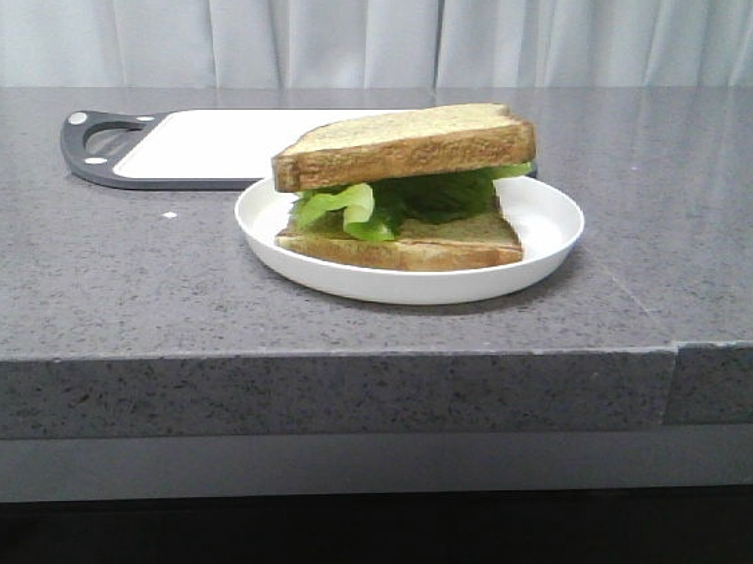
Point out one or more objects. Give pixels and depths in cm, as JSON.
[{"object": "green lettuce leaf", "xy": [472, 197], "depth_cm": 34.0}, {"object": "white round plate", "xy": [544, 216], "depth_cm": 37.6}]
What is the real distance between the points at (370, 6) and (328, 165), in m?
0.598
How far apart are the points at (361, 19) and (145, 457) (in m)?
0.683
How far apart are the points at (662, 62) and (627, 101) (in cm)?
6.1
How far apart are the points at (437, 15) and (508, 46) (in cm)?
10.5
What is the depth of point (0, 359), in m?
0.259
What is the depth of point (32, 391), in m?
0.264
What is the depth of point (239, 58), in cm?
82.5
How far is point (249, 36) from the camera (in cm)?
81.3
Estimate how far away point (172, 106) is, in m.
0.851
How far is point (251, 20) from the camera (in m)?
0.805
